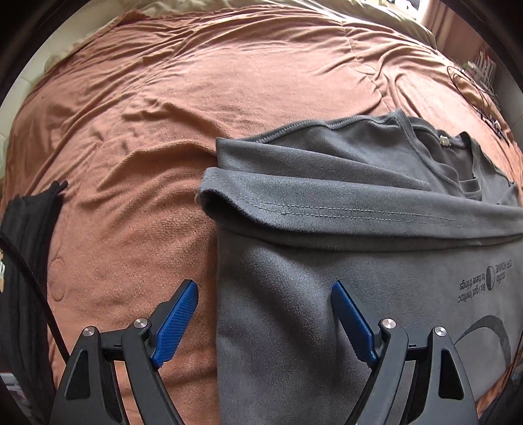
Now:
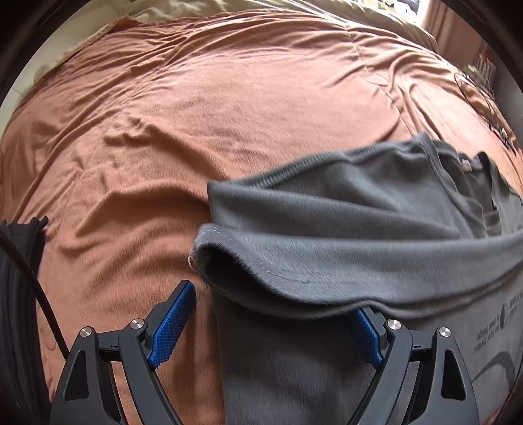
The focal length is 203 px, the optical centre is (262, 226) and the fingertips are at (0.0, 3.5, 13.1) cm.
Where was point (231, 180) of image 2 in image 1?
[234, 138]
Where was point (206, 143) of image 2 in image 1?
[214, 116]
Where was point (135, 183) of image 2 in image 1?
[156, 144]
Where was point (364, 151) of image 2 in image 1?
[342, 121]
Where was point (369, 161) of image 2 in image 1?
[345, 127]
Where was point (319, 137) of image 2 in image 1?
[305, 111]
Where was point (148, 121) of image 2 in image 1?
[164, 100]
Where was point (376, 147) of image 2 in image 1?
[352, 118]
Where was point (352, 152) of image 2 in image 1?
[331, 122]
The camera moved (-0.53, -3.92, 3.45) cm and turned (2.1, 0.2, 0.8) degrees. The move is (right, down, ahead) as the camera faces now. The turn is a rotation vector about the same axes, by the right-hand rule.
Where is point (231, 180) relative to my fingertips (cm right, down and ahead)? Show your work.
Same point in image 1: (234, 138)
Lens distortion: too large to triangulate
Depth by eye ≈ 13.4 cm
Right of the camera ≈ -2.1 cm
Down from the camera ≈ -3.2 cm
Offset = (right, down, depth) − fingertips = (-2.1, -3.2, 13.4) − (0.0, 3.5, 13.1) = (-2.1, -6.7, 0.3) cm
Between the fingers? no
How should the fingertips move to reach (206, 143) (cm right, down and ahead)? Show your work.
Same point in image 1: (214, 116)
Lens distortion: too large to triangulate
Depth by eye ≈ 16.0 cm
Right of the camera ≈ -4.9 cm
Down from the camera ≈ -7.2 cm
Offset = (right, down, depth) − fingertips = (-4.9, -7.2, 16.0) − (0.0, 3.5, 13.1) = (-4.9, -10.7, 2.9) cm
Between the fingers? no
